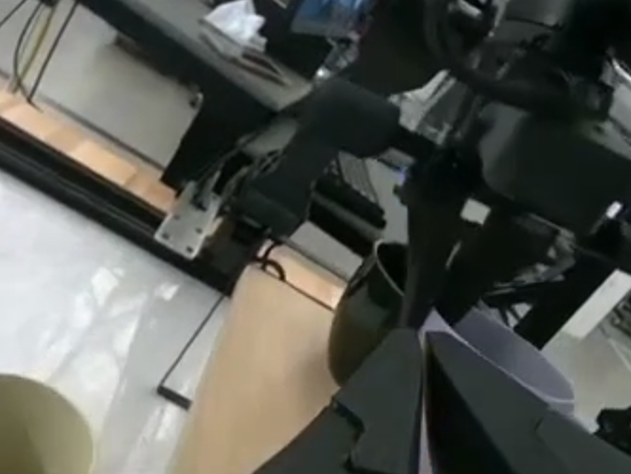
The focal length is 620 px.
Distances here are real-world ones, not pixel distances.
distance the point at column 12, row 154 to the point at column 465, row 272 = 0.569 m.
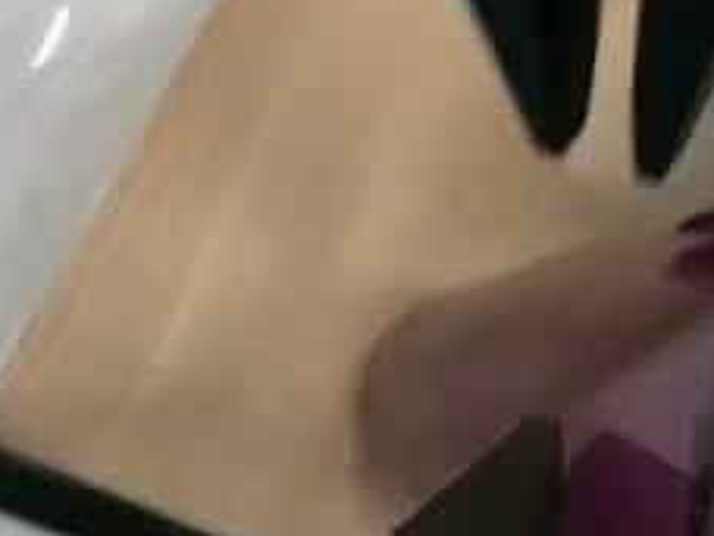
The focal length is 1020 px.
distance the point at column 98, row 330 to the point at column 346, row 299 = 0.052 m.
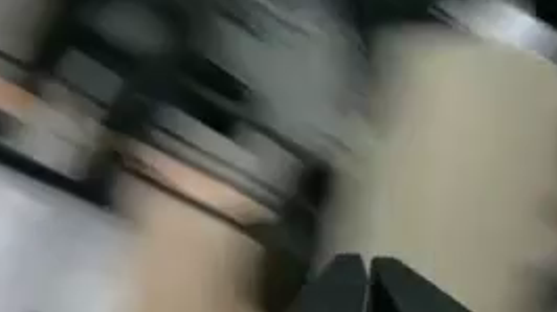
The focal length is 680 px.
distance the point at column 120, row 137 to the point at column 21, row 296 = 0.286 m.
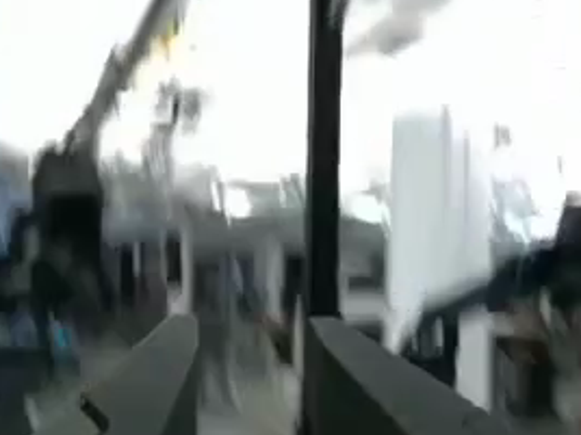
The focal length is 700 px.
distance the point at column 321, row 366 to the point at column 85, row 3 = 3.450 m.
